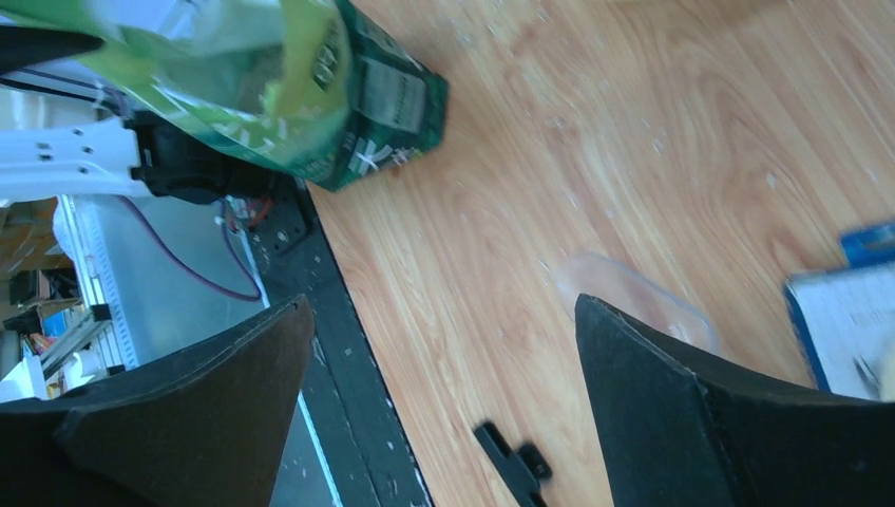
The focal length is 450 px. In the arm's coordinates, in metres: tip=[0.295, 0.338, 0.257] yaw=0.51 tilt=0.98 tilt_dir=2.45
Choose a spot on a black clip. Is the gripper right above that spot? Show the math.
Black clip: pixel (524, 469)
Going straight down, the gripper lands at: (586, 273)
Gap right in the picture ≈ -0.050 m
Gap up in the picture ≈ -0.163 m
Picture right, in the arm's axes = (cos(yaw), sin(yaw)) = (cos(0.51), sin(0.51)) = (0.873, 0.488)
Picture up, in the arm's axes = (-sin(yaw), cos(yaw)) = (-0.488, 0.873)
Move = gap right × picture right + gap up × picture up = -0.050 × (0.873, 0.488) + (-0.163) × (-0.488, 0.873) = (0.036, -0.167) m
New position = tip + move = (0.295, 0.338) + (0.036, -0.167) = (0.331, 0.171) m
Distance to move = √(0.036² + (-0.167)²) = 0.171 m
Lined up (within 0.02 m)? 0.171 ≥ 0.02, so no
